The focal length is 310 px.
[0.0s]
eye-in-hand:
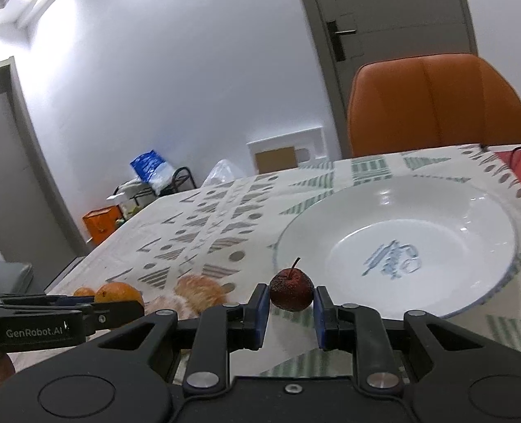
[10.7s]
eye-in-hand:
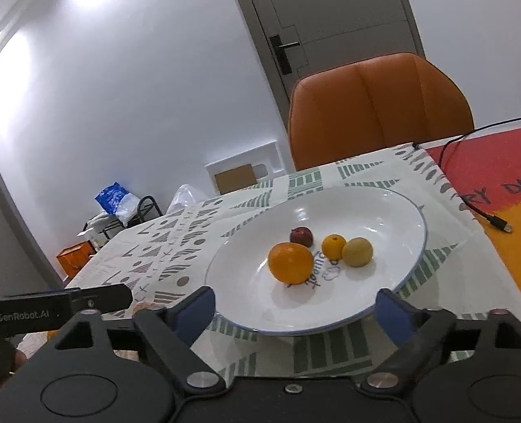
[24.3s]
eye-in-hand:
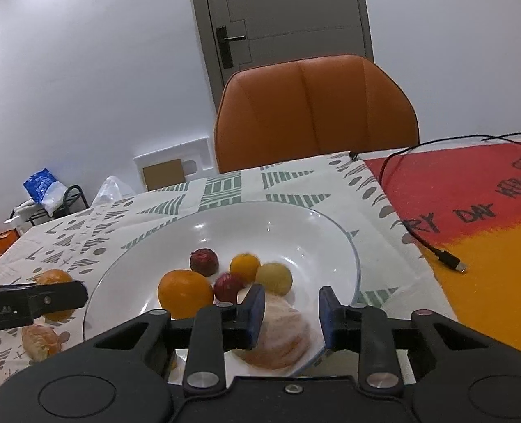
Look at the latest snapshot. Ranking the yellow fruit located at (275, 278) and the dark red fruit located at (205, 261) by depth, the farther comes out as the dark red fruit.
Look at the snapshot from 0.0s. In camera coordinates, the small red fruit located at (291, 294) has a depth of 130 millimetres.
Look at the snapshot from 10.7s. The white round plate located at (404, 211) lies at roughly 266 millimetres from the camera.
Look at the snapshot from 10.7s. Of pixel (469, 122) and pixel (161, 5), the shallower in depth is pixel (469, 122).
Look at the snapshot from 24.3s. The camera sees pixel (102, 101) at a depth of 1560 millimetres.
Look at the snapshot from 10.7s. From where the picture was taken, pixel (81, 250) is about 2234 millimetres away.
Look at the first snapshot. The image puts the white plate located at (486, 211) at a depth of 221 millimetres.
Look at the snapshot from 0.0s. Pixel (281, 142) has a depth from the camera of 1773 millimetres.
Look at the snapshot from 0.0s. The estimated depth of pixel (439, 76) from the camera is 632 millimetres.
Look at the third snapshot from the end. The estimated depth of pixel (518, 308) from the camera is 157 millimetres.
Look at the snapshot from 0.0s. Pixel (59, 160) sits 2395 millimetres from the camera.
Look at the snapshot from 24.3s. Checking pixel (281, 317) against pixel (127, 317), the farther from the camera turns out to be pixel (127, 317).
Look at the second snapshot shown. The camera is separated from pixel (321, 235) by 333 millimetres.
